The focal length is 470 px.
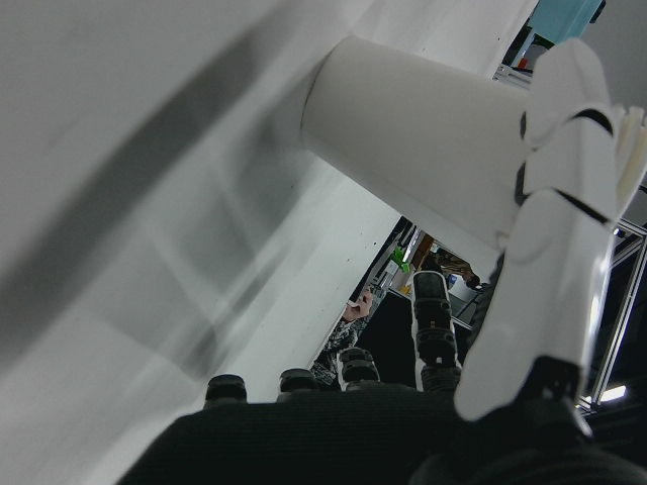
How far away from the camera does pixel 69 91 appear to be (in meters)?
0.091

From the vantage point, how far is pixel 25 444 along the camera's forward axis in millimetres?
139

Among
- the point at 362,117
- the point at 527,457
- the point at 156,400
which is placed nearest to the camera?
the point at 527,457

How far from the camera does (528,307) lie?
0.083 metres

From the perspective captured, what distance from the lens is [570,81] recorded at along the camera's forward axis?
0.099 metres

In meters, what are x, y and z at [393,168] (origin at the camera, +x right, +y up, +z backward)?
(0.026, 0.030, -0.180)

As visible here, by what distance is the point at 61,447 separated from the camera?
15.8cm

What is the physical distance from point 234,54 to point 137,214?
0.053 m

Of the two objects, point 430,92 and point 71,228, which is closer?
point 71,228

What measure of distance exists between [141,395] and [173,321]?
37 millimetres

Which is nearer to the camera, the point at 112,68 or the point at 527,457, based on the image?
the point at 527,457

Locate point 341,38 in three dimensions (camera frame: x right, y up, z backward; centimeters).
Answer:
(0.7, 8.6, -19.3)

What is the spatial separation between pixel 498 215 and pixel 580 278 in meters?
0.082

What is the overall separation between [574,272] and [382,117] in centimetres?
11.0

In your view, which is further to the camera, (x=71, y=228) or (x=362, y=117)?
(x=362, y=117)

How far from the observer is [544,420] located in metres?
0.075

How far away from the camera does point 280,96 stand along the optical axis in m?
0.171

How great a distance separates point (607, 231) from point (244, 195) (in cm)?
13.2

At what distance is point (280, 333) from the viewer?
36.8cm

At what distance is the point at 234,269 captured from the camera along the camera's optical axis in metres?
0.217

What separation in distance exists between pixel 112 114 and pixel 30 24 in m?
0.027

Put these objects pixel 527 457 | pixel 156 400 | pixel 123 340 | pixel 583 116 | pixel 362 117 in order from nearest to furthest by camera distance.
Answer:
1. pixel 527 457
2. pixel 583 116
3. pixel 123 340
4. pixel 362 117
5. pixel 156 400

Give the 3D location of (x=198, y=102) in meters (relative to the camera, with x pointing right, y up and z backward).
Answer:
(-0.035, 0.040, -0.130)
